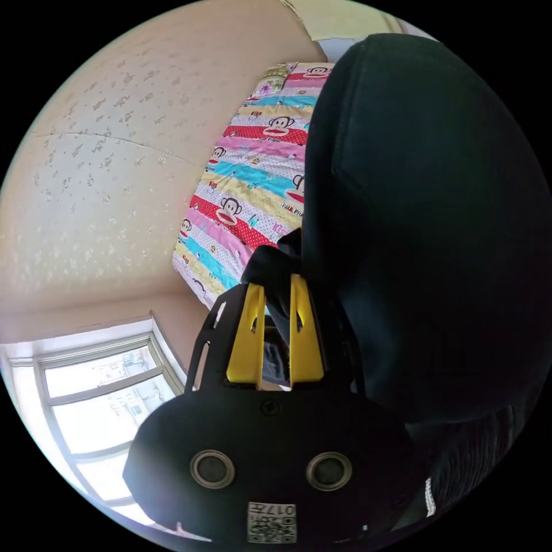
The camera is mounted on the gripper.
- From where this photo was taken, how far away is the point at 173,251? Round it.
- 6 ft
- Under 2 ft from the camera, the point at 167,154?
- no
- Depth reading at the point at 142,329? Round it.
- 5 ft
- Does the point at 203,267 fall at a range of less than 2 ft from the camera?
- no
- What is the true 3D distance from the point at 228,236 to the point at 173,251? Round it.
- 4 ft
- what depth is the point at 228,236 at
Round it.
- 4 ft
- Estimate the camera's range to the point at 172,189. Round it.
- 4 ft
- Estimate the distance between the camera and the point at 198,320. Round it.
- 7 ft
